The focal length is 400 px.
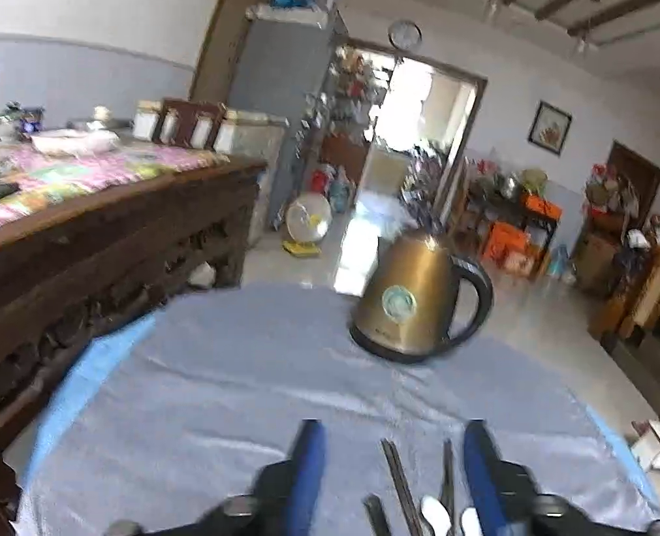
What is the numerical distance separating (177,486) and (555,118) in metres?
5.186

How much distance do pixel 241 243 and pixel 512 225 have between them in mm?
3894

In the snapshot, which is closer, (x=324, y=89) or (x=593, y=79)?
(x=324, y=89)

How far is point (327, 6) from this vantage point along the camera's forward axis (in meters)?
2.613

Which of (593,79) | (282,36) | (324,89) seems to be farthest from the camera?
(593,79)

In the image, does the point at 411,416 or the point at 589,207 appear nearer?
the point at 411,416

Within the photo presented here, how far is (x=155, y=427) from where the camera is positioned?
0.390 metres

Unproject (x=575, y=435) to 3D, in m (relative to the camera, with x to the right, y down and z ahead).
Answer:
(0.407, 0.273, 0.534)

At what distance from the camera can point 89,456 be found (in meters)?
0.321

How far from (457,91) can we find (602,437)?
475.2cm

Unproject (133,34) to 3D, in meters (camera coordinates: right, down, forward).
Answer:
(-0.997, -1.169, 1.557)

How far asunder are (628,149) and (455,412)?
5.329 m

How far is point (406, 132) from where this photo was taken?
189.65 inches

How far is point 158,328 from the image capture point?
56.8 cm

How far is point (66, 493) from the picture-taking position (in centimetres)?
27.2

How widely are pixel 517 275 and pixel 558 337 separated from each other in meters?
1.431

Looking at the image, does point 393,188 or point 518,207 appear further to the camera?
point 393,188

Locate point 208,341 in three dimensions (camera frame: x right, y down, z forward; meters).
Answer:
(-0.183, 0.104, 0.572)

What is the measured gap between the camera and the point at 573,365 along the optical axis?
2245 millimetres

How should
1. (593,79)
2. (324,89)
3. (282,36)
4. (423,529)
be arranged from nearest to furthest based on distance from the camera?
(423,529) < (282,36) < (324,89) < (593,79)

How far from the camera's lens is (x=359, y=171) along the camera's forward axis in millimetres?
4738

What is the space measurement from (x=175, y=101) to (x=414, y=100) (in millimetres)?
3825

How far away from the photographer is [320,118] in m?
3.724
